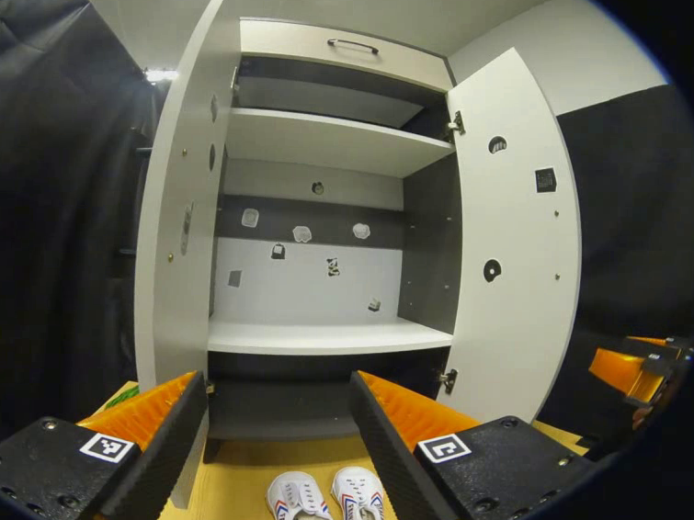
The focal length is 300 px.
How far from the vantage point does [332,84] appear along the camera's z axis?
56.8 cm

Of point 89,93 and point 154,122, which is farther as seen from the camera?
point 154,122

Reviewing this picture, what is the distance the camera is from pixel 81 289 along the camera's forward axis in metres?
0.590

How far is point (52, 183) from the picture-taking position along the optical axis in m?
0.407

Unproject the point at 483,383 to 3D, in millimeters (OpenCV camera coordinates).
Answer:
(241, 229, 412)

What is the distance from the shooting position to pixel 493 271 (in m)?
0.448

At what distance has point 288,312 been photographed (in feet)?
2.259

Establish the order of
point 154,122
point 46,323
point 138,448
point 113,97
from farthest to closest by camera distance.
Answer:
point 154,122, point 113,97, point 46,323, point 138,448

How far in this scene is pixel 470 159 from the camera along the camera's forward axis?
0.505 metres

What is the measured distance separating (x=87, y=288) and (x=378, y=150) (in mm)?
932

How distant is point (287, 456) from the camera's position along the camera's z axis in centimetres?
46.1

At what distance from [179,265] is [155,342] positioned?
85mm

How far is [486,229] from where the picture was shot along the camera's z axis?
47.0 cm

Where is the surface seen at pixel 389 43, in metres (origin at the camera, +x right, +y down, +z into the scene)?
(0.145, -0.576, 0.519)

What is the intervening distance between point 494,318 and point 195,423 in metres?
0.448

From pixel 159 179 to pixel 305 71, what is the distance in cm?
53.8

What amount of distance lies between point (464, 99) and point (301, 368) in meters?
0.775

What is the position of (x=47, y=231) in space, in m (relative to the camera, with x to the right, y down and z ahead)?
(-0.699, -0.067, 0.418)

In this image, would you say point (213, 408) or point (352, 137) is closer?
point (213, 408)

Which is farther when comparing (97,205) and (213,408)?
(97,205)

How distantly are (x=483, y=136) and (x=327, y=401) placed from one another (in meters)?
0.655

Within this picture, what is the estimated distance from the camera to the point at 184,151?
19.3 centimetres

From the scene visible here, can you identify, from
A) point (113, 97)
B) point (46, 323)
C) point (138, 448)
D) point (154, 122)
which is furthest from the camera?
point (154, 122)
